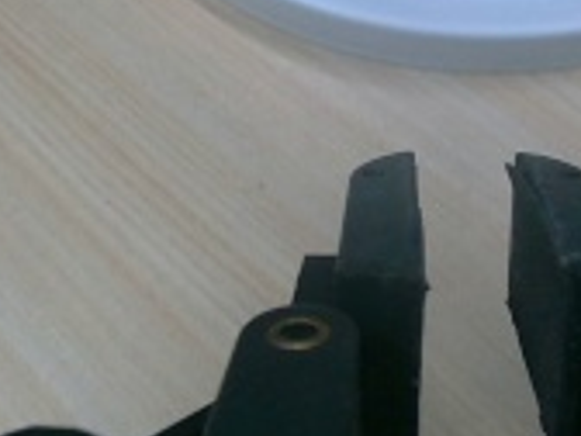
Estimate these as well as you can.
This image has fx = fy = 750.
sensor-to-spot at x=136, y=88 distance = 175 mm
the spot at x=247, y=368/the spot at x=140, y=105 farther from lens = the spot at x=140, y=105
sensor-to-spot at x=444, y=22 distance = 157 mm
